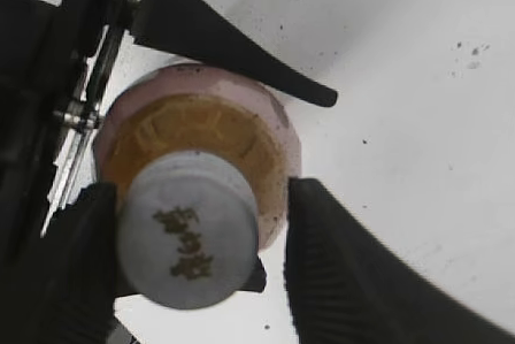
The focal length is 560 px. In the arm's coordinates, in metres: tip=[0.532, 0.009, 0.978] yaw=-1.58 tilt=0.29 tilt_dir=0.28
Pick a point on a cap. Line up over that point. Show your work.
Cap: pixel (185, 244)
Spot straight below the gripper: (203, 225)
Error right in the image ~ -0.003 m
Error up in the image ~ -0.001 m
Image right, in the arm's axes = (cos(yaw), sin(yaw)) = (cos(-1.58), sin(-1.58)) = (-0.009, -1.000)
Image up, in the arm's axes = (-sin(yaw), cos(yaw)) = (1.000, -0.009)
Move = error right * image right + error up * image up = -0.003 * (-0.009, -1.000) + (-0.001) * (1.000, -0.009) = (-0.001, 0.003) m
New position = tip + move = (0.532, 0.009) + (-0.001, 0.003) = (0.531, 0.012) m
Length of the move = sqrt((-0.001)**2 + 0.003**2) = 0.003 m
Lined up already (within 0.02 m)? 0.003 < 0.02, so yes
